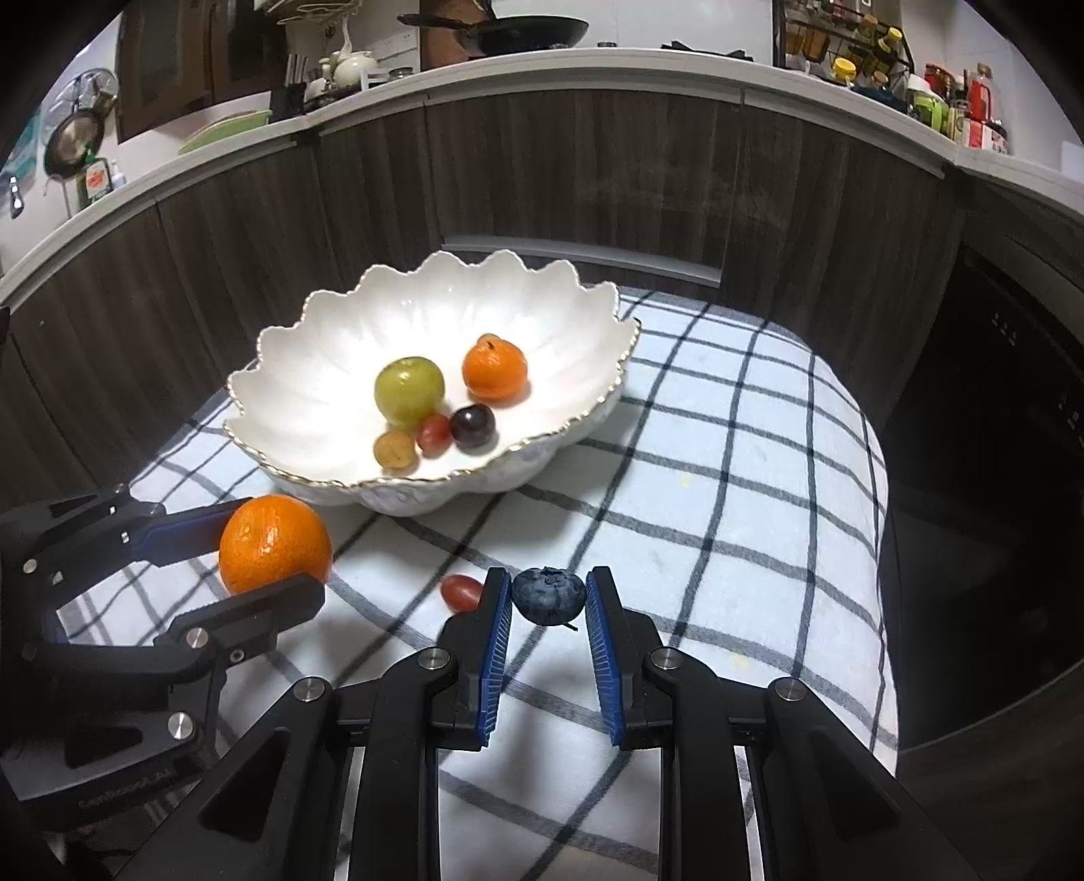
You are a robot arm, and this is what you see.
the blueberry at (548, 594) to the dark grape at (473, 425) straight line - 15.3cm
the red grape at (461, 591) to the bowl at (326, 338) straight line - 25.9cm
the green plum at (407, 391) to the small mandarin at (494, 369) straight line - 5.9cm
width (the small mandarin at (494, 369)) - 4.5cm
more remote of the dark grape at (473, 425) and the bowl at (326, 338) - The bowl
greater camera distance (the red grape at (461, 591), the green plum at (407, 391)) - The green plum
